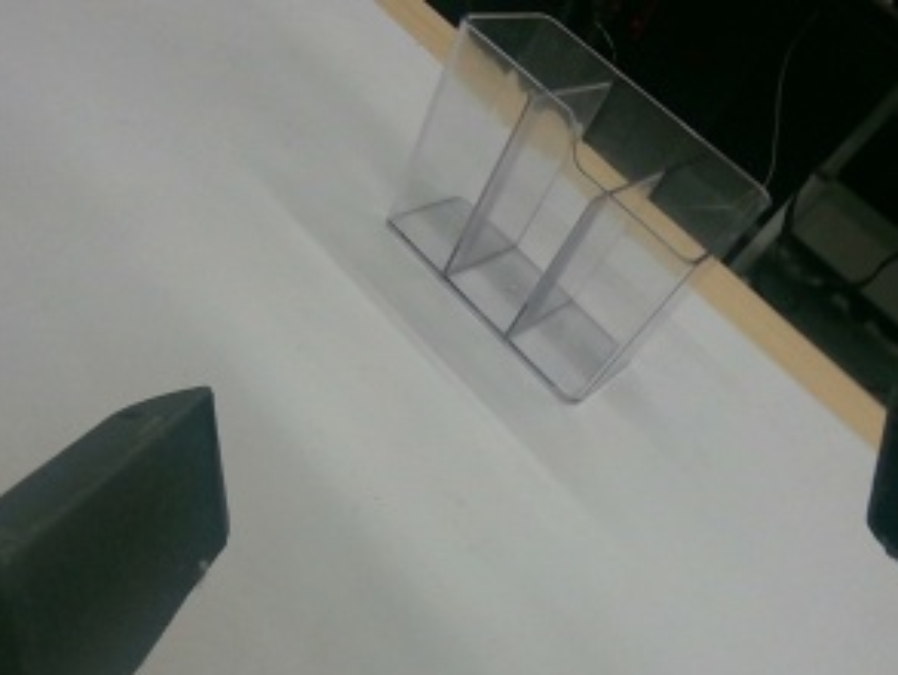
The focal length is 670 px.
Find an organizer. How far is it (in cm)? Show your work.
Pixel: (568, 204)
Endpoints: (438, 89), (669, 299)
Size in pixels = √((669 − 438)² + (299 − 89)²) = 312 px
Real size ≈ 12.6 cm
Depth = focal length × real size ÷ size in pixels = 670 × 12.6 ÷ 312 = 27.1 cm
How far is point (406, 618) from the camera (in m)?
0.202
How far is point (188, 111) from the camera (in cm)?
31.0
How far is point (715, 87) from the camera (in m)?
1.553
